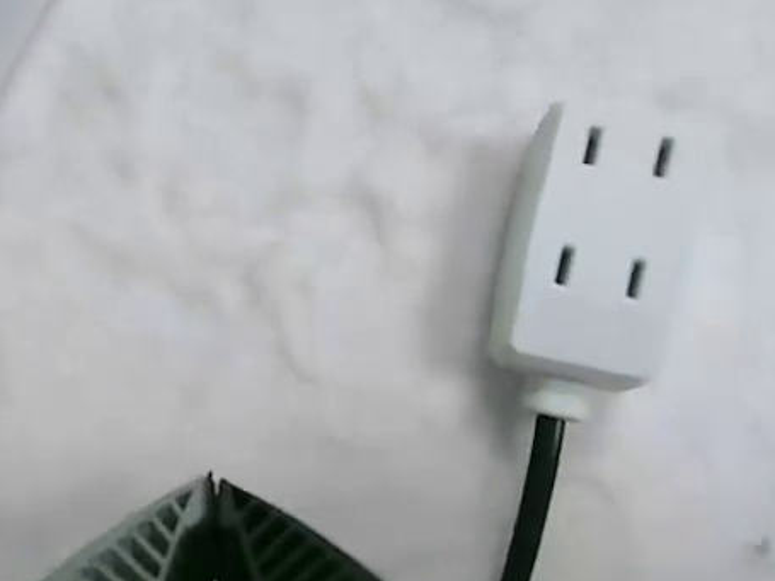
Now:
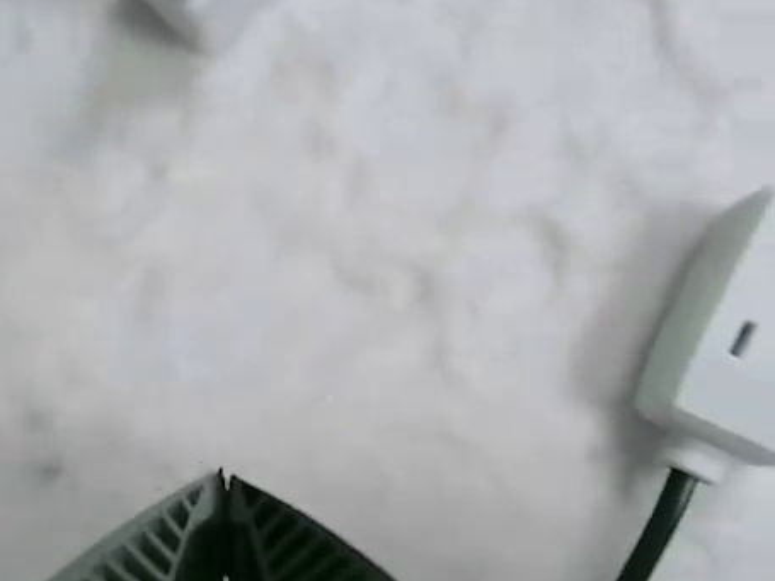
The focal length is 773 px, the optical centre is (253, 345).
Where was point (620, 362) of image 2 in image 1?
[469, 315]
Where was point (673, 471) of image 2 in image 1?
[539, 417]
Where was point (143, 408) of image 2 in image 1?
[8, 475]
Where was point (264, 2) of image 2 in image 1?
[31, 34]
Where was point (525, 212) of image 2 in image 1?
[338, 184]
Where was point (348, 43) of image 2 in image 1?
[123, 56]
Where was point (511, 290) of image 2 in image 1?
[344, 268]
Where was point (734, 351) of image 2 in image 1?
[559, 280]
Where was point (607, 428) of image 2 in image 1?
[472, 386]
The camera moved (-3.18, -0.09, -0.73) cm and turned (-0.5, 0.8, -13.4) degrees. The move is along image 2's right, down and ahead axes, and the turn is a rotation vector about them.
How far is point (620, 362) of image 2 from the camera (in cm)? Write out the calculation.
Match in image 1: (469, 315)
Lens distortion: small
With the camera's turn undone = (469, 315) rotated by (0.5, -0.8, 13.4) degrees = (459, 358)
Disparity in x = 459 - 620 = -161 px
Pixels from centre = 459 - 253 = 206 px
Depth = (focal length * move right - pixels from centre * move ahead) / disparity = (773 * (-3.18) - 206 * (-0.73)) / (-161) = (-2458.14 - (-150.38)) / (-161) = -2307.76 / (-161) = 14.3 cm
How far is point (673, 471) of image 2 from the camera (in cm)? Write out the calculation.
Match in image 1: (539, 417)
Lens distortion: small
With the camera's turn undone = (539, 417) rotated by (0.5, -0.8, 13.4) degrees = (503, 473)
Disparity in x = 503 - 673 = -170 px
Pixels from centre = 503 - 253 = 250 px
Depth = (focal length * move right - pixels from centre * move ahead) / disparity = (773 * (-3.18) - 250 * (-0.73)) / (-170) = (-2458.14 - (-182.5)) / (-170) = -2275.64 / (-170) = 13.4 cm
